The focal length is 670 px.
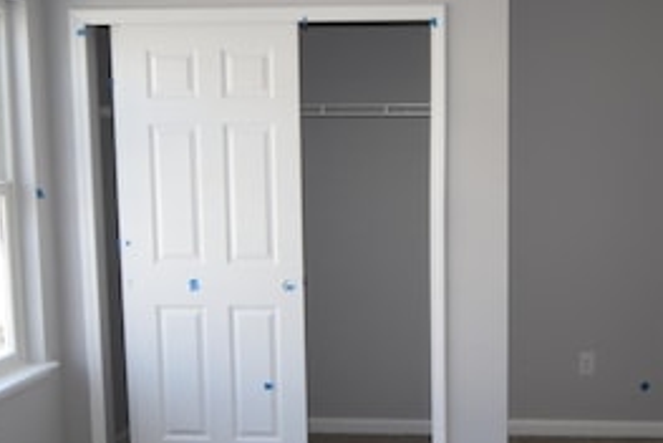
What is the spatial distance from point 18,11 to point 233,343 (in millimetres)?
1679

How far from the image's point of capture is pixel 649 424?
346cm

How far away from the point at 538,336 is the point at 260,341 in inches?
58.7

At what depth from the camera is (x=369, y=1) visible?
2891 mm

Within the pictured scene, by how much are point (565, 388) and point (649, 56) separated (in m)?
1.87

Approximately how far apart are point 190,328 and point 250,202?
65cm

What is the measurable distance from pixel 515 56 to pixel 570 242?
3.45 ft

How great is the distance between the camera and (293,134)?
9.99 feet

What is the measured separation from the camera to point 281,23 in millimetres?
2999

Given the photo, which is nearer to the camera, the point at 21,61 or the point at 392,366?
the point at 21,61

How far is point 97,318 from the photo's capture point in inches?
131

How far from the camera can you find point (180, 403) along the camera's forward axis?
331cm

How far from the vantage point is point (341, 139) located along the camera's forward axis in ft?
12.1

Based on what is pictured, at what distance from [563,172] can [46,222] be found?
2.48 metres

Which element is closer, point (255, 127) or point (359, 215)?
point (255, 127)

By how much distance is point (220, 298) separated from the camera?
3.21 m

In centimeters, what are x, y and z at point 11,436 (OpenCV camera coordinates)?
(-125, 87, 308)

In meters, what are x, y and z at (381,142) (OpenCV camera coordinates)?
(0.30, -0.43, 3.64)

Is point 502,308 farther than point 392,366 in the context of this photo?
No

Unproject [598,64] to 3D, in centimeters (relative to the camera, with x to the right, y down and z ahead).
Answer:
(143, -85, 335)

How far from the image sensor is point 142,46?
3.15 m
